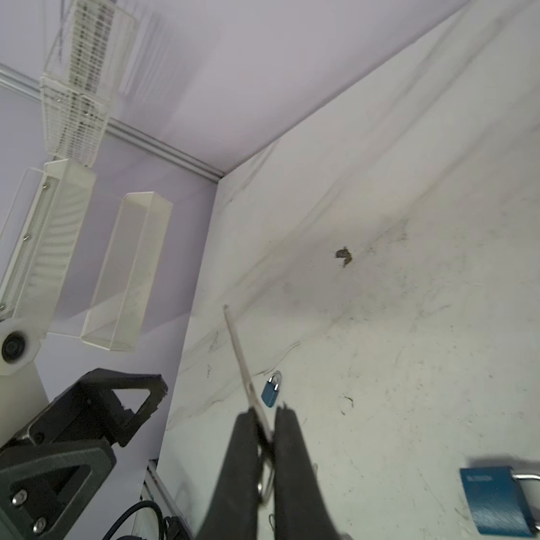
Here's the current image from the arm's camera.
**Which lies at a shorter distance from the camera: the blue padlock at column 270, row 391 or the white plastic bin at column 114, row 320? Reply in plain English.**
The blue padlock.

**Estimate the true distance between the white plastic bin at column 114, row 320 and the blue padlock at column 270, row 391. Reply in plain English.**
Roughly 463 millimeters.

